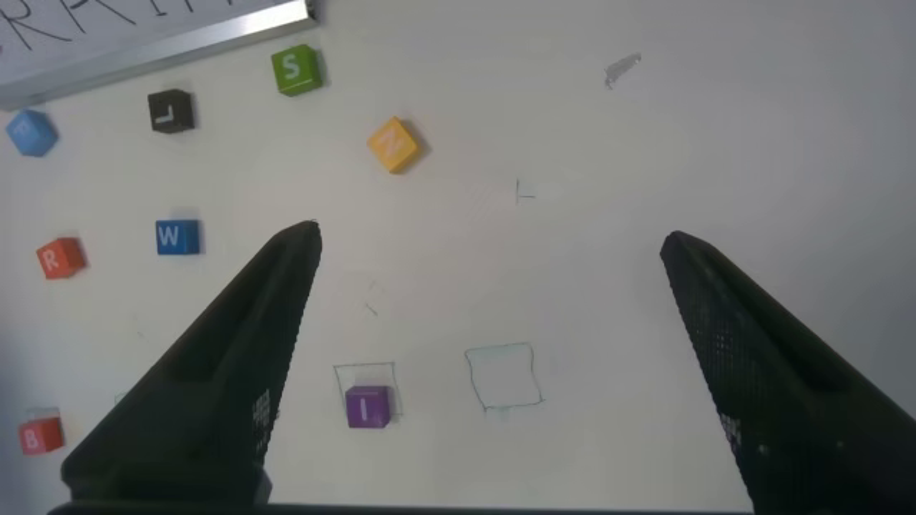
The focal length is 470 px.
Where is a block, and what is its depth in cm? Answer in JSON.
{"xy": [169, 102], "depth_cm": 37.3}
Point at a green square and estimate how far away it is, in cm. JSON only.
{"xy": [296, 73], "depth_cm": 34.7}
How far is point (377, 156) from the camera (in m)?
0.341
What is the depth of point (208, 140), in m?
0.387
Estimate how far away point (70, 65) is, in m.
0.390
